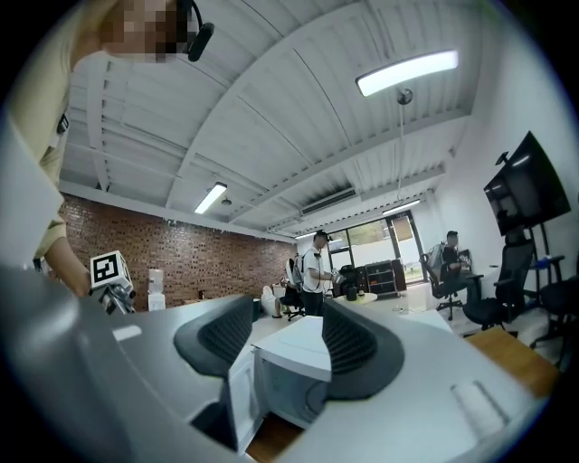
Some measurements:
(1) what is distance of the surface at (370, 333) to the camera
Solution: approx. 0.049 m
